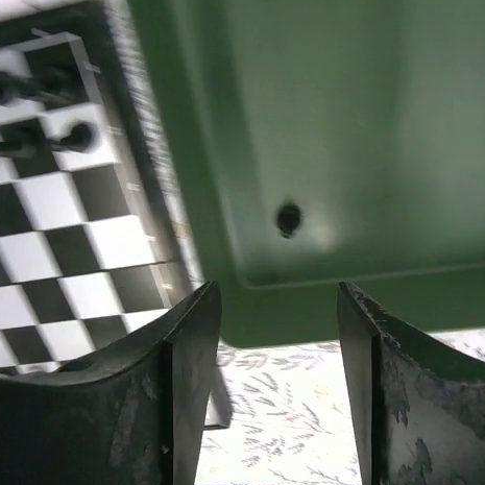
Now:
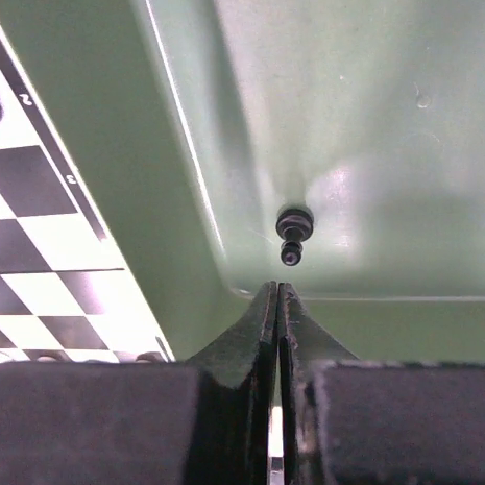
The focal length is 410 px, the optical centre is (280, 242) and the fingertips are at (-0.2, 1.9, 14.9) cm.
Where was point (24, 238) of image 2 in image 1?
[88, 240]
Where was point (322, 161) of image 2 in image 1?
[303, 165]
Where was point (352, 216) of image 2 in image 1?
[326, 206]
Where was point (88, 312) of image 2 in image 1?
[126, 310]
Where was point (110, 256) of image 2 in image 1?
[154, 250]
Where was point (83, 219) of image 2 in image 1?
[137, 219]
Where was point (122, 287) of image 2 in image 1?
[161, 281]
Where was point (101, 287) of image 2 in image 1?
[143, 282]
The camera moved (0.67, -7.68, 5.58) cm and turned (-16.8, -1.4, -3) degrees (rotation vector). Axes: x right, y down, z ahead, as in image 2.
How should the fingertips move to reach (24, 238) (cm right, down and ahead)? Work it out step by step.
In image 1: (88, 240)
Lens distortion: small
Corrected for the turn = (88, 240) rotated by (16.8, 1.4, 3) degrees = (95, 106)
Shift in y = 106 − 238 = -132 px
Pixels from centre = 106 − 242 = -136 px
Depth = (focal length × move down − pixels from centre × move ahead) / shift = (410 × (-7.68) − (-136) × 5.58) / (-132) = (-3148.8 − (-758.88)) / (-132) = -2389.92 / (-132) = 18.1 cm
Right of the camera ≈ -11.5 cm
Down from the camera ≈ -0.2 cm
From the fingertips = (right, down, depth) − fingertips = (-11.5, -0.2, 18.1) − (-0.2, 1.9, 14.9) = (-11.3, -2.1, 3.2) cm
If I closed now, would that point be between the fingertips? no
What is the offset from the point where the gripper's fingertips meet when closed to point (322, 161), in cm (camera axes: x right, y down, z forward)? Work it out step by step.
In image 1: (303, 165)
Lens distortion: small
Corrected for the turn = (303, 165) rotated by (16.8, 1.4, 3) degrees = (324, 31)
Shift in y = 31 − 161 = -130 px
Pixels from centre = 31 − 242 = -211 px
Depth = (focal length × move down − pixels from centre × move ahead) / shift = (410 × (-7.68) − (-211) × 5.58) / (-130) = (-3148.8 − (-1177.38)) / (-130) = -1971.42 / (-130) = 15.2 cm
Right of the camera = (x − centre x) × depth / focal length = (322 − 280) × 15.2 / 410 = 1.6 cm
Down from the camera = (y − centre y) × depth / focal length = (161 − 242) × 15.2 / 410 = -3.0 cm
From the fingertips = (right, down, depth) − fingertips = (1.6, -3.0, 15.2) − (-0.2, 1.9, 14.9) = (1.8, -4.9, 0.3) cm
If I closed now, would that point be between the fingertips? no
